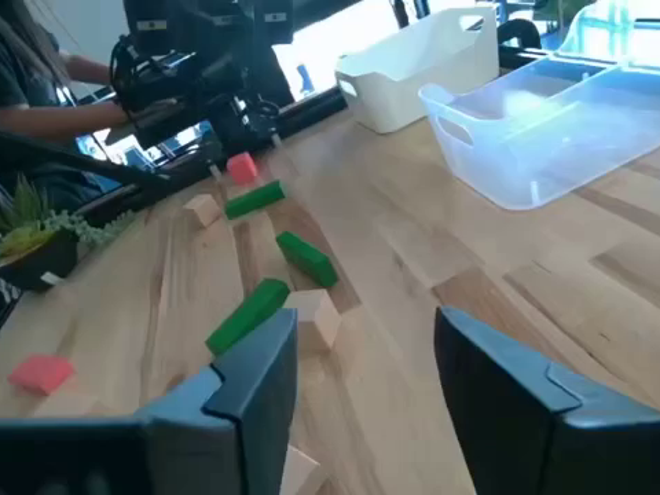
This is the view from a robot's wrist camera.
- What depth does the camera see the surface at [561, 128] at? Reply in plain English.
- The camera sees the surface at [561, 128] at a depth of 0.309 m.
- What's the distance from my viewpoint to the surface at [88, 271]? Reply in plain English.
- The estimated depth of the surface at [88, 271] from the camera is 0.589 m.
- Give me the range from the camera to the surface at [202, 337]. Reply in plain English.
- Measured from the camera, the surface at [202, 337] is 0.371 m away.
